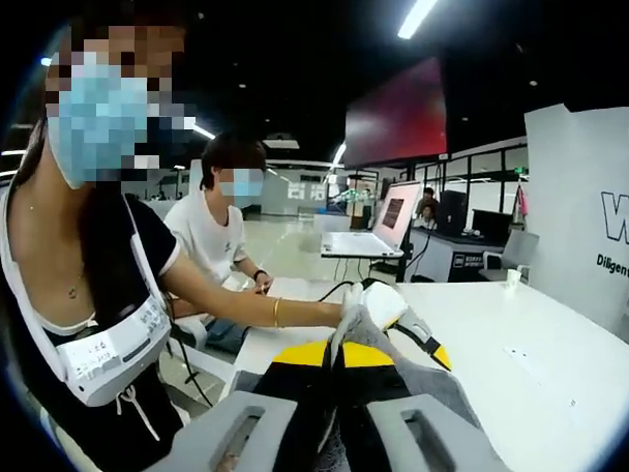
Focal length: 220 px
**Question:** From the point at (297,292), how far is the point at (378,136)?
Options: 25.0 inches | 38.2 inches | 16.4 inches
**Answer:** 25.0 inches

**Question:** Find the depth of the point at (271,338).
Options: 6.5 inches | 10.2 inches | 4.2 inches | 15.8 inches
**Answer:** 15.8 inches

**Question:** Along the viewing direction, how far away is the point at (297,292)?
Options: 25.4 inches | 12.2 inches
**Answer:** 25.4 inches

